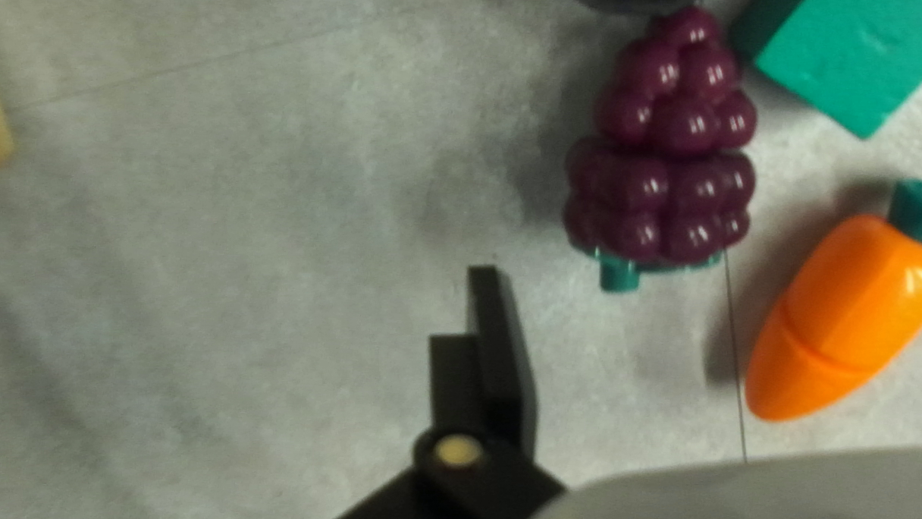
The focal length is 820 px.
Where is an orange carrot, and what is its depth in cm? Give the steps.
Position in the image: (848, 319)
Edge pixels: (806, 261), (901, 349)
Size in the image = √((901 - 806)² + (349 - 261)²) = 129 px
Physical size ≈ 3.3 cm
Depth = focal length × physical size / size in the image = 820 × 3.3 / 129 = 21.0 cm
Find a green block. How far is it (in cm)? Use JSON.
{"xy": [865, 16], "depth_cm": 18.2}
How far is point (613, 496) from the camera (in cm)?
8.0
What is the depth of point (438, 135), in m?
0.236
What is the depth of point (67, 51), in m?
0.234
